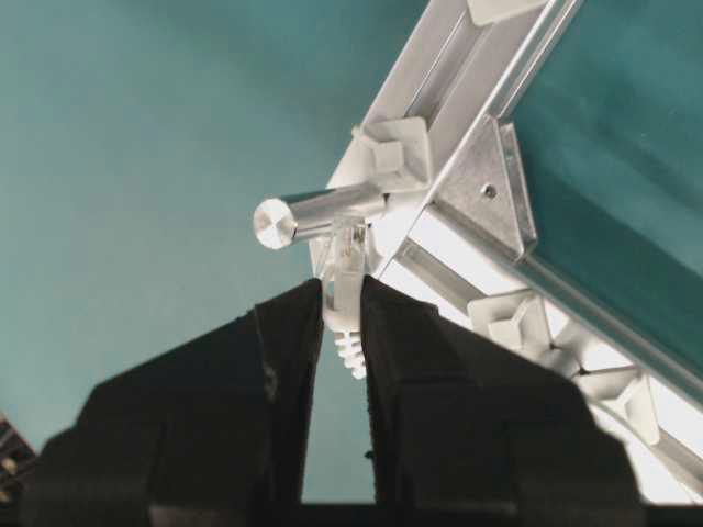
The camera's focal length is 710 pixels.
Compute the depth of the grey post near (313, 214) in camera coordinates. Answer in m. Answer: The camera is 0.168 meters from the grey post near (313, 214).
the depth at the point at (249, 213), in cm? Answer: I'd estimate 26.9 centimeters.
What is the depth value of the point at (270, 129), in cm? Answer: It's 25.9 centimeters away.
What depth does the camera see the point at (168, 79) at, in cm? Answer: It's 27.9 centimeters away.
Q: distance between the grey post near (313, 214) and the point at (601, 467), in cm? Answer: It comes to 10.7 centimeters.
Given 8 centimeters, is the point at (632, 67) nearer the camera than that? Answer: Nope.
